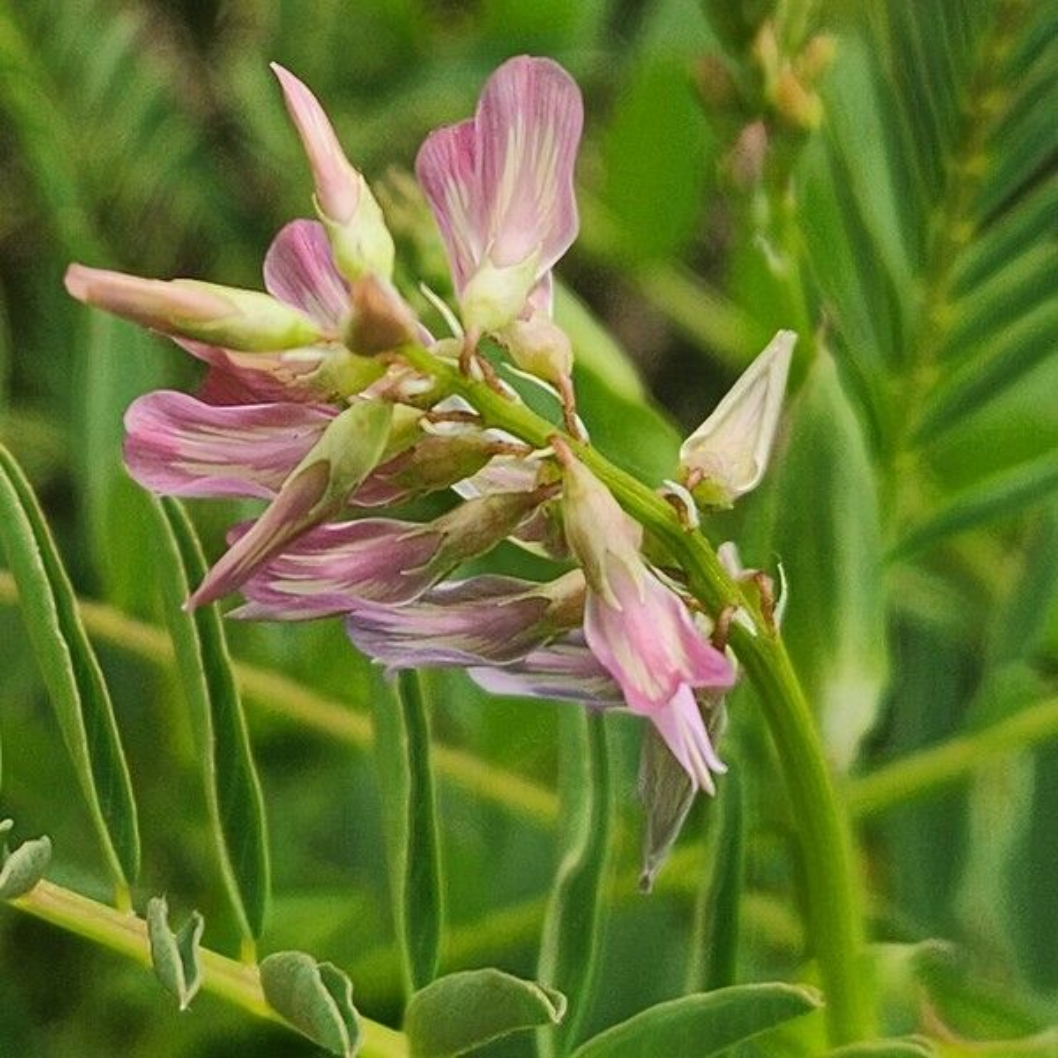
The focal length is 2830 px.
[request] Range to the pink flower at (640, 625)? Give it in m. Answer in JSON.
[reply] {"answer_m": 0.112}
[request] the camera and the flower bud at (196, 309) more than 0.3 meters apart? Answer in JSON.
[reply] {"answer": false}
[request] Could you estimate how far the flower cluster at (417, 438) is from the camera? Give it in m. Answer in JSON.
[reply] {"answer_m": 0.114}
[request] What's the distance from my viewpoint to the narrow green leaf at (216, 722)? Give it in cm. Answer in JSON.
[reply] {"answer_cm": 13.0}
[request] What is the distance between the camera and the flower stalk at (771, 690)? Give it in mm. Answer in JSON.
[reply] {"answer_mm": 121}
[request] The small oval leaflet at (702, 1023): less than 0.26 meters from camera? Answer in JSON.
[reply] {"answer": true}
